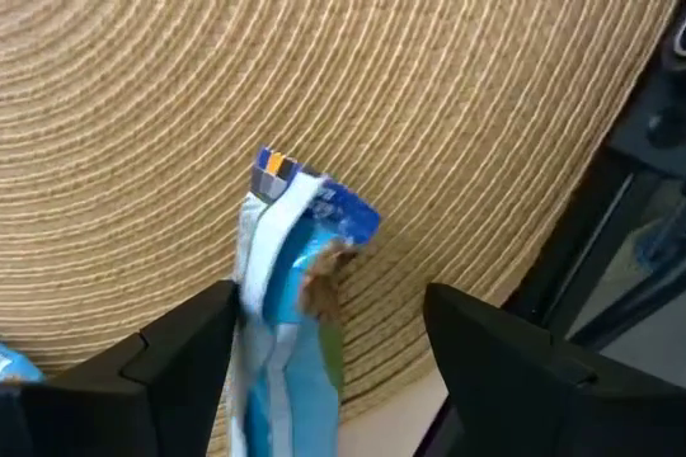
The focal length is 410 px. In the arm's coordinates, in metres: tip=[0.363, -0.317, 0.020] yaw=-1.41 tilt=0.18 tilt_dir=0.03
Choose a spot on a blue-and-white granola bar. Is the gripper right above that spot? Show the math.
Blue-and-white granola bar: at (295, 272)
Going straight down, the gripper lands at: (338, 304)
Gap right in the picture ≈ -0.011 m
Gap up in the picture ≈ 0.012 m
Picture right, in the arm's axes = (cos(yaw), sin(yaw)) = (cos(-1.41), sin(-1.41)) = (0.160, -0.987)
Picture up, in the arm's axes = (-sin(yaw), cos(yaw)) = (0.987, 0.160)
Move = gap right * picture right + gap up * picture up = -0.011 * (0.160, -0.987) + 0.012 * (0.987, 0.160) = (0.010, 0.013) m
Target = tip + move = (0.363, -0.317) + (0.010, 0.013) = (0.373, -0.304) m
Length of the move = sqrt(0.010^2 + 0.013^2) = 0.016 m
Lined up (within 0.02 m)? 0.016 < 0.02, so yes
